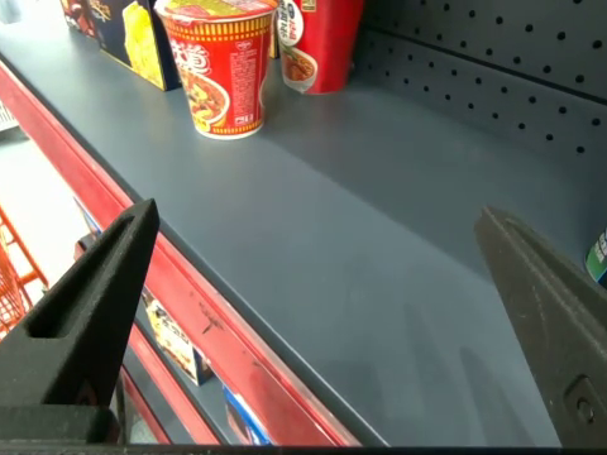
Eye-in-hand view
The point at [425, 195] — depth? Answer in a sentence.
By my estimate, the point at [425, 195] is 34.4 cm from the camera.
What's the distance to the point at [223, 23] from the camera position? Answer in a sentence.
In this image, the depth of the point at [223, 23] is roughly 33.1 cm.
What's the distance from my viewpoint to the point at [500, 425]? Answer in a sentence.
In this image, the depth of the point at [500, 425] is roughly 21.5 cm.
Depth reading at the point at [401, 218]? Answer in a sentence.
Along the camera's viewing axis, the point at [401, 218] is 32.2 cm out.
how much further back is the point at [192, 255] compared to the point at [464, 420]
Answer in a sentence.
The point at [192, 255] is more remote from the camera than the point at [464, 420] by 7.4 cm.
Is the point at [181, 302] more distant from the camera than 69 cm? Reply YES or NO.
NO
